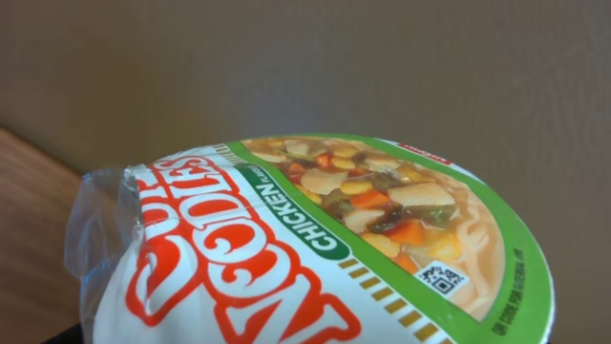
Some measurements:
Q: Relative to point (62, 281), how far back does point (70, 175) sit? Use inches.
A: 1.5in.
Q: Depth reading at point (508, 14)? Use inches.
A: 5.8in.
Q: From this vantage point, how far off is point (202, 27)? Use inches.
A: 6.8in.
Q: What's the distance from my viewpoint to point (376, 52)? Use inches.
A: 6.6in.
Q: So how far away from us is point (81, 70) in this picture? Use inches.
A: 7.9in.
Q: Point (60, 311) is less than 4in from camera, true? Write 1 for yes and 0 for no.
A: 0
